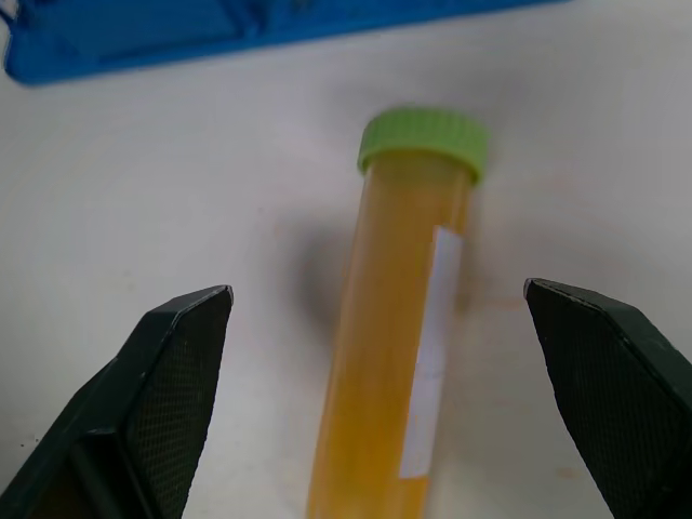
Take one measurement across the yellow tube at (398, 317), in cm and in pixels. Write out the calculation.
Real size ≈ 2.8 cm
Edge pixels: (342, 309), (446, 324)
Size in pixels = √((446 − 342)² + (324 − 309)²) = 105 px
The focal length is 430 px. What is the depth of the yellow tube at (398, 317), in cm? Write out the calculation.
Distance = focal length × real size / size in pixels = 430 × 2.8 / 105 = 11.5 cm
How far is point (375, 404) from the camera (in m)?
0.108
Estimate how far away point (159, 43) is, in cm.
16.6
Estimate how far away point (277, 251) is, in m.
0.149
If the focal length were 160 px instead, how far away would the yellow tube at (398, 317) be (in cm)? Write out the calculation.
Distance = focal length × real size / size in pixels = 160 × 2.8 / 105 = 4.3 cm
